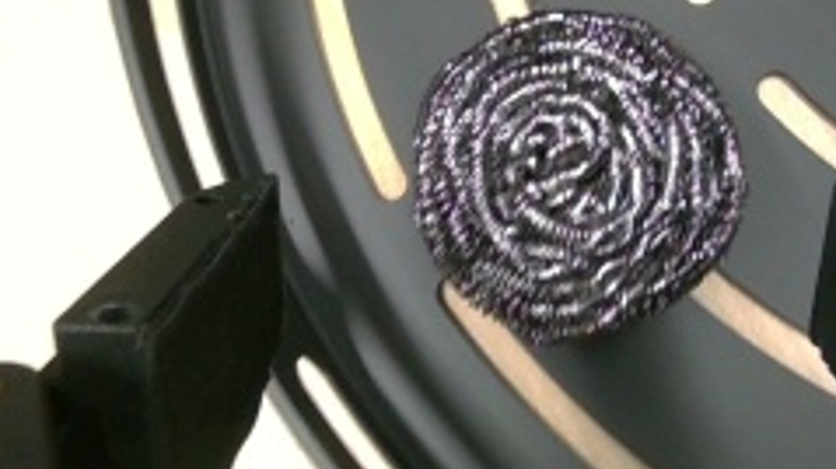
Query: The silver-grey steel scourer near (x=575, y=145) width? In mm, please. Roughly is fine. Write numbers in words.
Result: fifty-six millimetres
Query: Depth estimate for the silver-grey steel scourer near (x=575, y=145), please. In mm, please. Roughly is fine. Write numbers in words.
Result: one hundred twenty-eight millimetres
